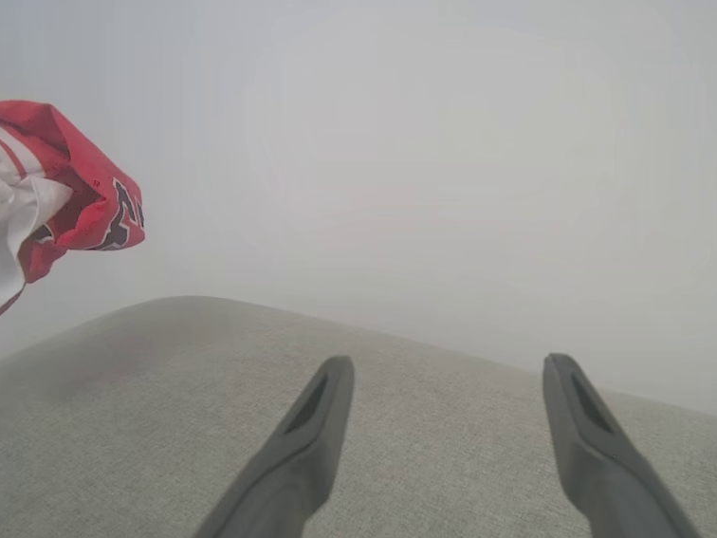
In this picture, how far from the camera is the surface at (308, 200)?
61.2 cm
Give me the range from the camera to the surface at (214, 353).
44.7 cm
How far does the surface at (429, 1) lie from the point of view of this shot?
43.8 cm
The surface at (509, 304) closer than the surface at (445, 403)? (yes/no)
no
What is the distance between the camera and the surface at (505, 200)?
46.6 cm
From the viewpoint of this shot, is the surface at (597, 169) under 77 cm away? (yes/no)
yes
